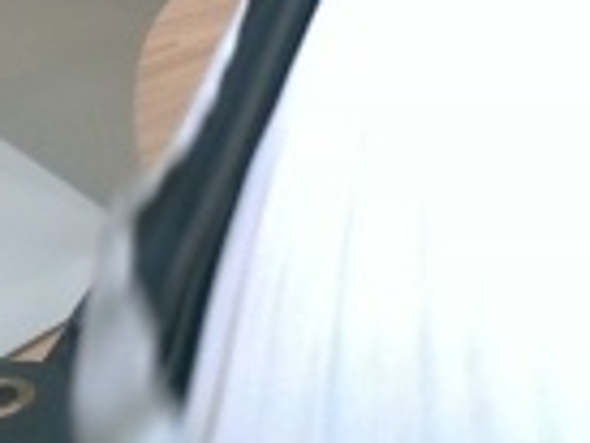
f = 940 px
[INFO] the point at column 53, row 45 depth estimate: 0.35 meters
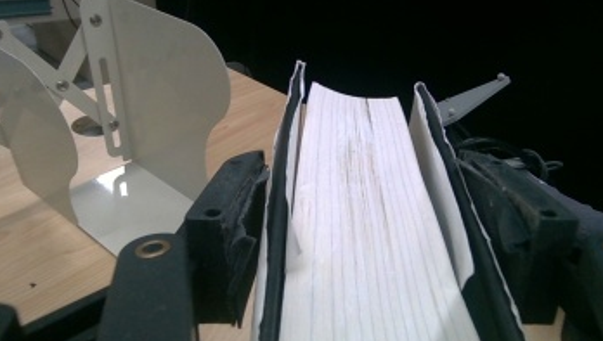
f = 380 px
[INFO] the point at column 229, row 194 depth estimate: 0.08 meters
